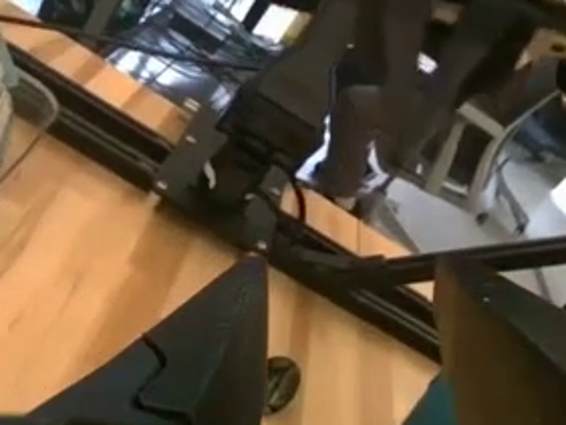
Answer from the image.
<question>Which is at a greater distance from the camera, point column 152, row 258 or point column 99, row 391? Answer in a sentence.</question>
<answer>Seen from the camera, of point column 152, row 258 and point column 99, row 391 the further one is point column 152, row 258.</answer>
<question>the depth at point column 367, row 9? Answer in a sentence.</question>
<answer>From where the picture was taken, point column 367, row 9 is about 269 mm away.</answer>
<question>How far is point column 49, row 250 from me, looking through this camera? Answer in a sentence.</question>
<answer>Point column 49, row 250 appears at a camera distance of 494 mm.</answer>
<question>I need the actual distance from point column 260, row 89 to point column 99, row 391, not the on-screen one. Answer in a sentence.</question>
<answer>The segment joining point column 260, row 89 and point column 99, row 391 has a length of 499 mm.</answer>
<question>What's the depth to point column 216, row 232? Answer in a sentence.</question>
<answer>The depth of point column 216, row 232 is 619 mm.</answer>
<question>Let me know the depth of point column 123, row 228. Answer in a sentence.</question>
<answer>Point column 123, row 228 sits 559 mm from the camera.</answer>
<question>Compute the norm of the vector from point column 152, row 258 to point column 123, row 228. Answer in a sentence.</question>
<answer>The Euclidean distance from point column 152, row 258 to point column 123, row 228 measures 37 mm.</answer>
